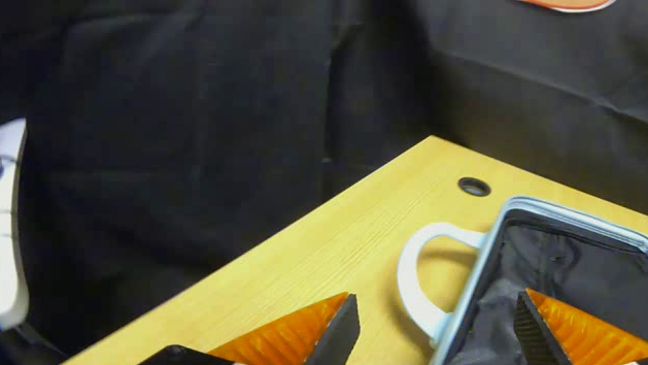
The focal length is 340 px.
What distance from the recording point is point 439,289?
26.0 centimetres

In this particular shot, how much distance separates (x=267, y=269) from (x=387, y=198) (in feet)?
0.596

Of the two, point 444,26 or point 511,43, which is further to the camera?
point 444,26

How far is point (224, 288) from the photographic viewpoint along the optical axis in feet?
0.820

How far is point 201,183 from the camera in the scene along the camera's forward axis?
0.602 metres

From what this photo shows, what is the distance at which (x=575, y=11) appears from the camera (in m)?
0.345

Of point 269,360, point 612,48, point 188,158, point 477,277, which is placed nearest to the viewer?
point 269,360

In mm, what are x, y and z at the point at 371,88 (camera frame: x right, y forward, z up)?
(88, 633, 214)

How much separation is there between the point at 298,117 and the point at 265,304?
47.4 cm

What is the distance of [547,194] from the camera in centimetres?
42.8

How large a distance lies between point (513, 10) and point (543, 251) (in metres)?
0.449

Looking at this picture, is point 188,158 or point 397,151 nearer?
point 188,158

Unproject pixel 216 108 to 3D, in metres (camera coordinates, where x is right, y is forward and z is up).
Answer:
(-0.199, 0.558, 0.139)

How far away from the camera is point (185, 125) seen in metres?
0.541

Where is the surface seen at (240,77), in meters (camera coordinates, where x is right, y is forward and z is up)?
(-0.160, 0.551, 0.200)

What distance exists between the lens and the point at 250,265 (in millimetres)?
275

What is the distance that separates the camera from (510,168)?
495 mm

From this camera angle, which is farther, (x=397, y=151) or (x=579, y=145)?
(x=397, y=151)

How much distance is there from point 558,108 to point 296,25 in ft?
1.632

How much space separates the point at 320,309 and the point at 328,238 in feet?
0.589

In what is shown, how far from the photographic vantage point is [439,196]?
0.400 m

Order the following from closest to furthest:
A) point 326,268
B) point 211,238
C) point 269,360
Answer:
point 269,360, point 326,268, point 211,238

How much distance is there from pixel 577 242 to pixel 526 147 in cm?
28.3
